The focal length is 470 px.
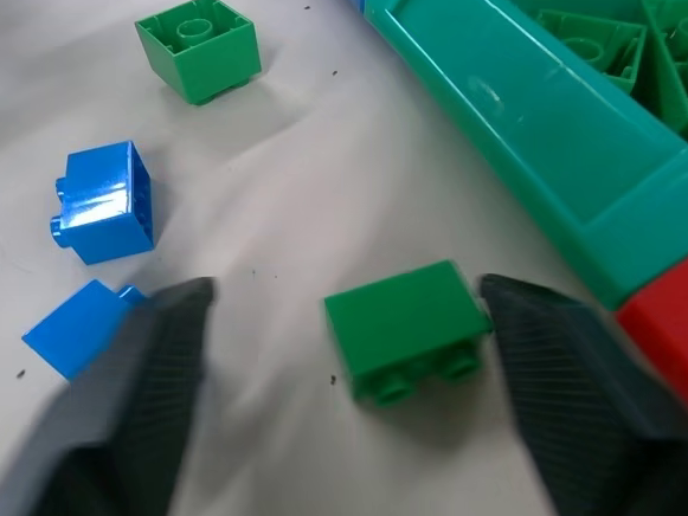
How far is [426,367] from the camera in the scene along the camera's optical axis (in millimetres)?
102

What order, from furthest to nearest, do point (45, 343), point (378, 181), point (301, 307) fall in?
point (378, 181)
point (301, 307)
point (45, 343)

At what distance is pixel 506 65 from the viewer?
11.5 cm

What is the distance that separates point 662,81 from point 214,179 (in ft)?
0.454

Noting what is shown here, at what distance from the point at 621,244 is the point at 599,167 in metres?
0.017

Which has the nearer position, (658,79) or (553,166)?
(553,166)

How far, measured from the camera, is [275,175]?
0.151 m

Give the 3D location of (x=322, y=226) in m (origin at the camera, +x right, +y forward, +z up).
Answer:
(-0.006, 0.137, 0.009)

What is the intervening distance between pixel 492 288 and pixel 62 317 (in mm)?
94

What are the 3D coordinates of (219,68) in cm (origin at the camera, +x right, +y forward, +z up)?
(-4.5, 16.7, 6.9)

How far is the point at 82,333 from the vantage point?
0.099m

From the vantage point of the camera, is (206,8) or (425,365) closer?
(425,365)

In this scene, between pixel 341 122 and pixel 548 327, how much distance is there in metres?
0.110

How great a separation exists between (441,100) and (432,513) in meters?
0.103

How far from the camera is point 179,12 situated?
0.550 feet

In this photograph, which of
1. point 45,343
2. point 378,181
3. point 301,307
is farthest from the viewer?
point 378,181

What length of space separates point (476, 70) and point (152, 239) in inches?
3.93

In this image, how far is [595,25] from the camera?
0.481 feet

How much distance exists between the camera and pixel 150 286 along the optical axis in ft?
0.416

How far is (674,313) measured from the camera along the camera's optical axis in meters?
0.078

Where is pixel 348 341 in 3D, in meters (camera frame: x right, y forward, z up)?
(0.001, 0.099, -0.017)

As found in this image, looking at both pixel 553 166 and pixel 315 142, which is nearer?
pixel 553 166

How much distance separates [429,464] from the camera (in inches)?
3.83
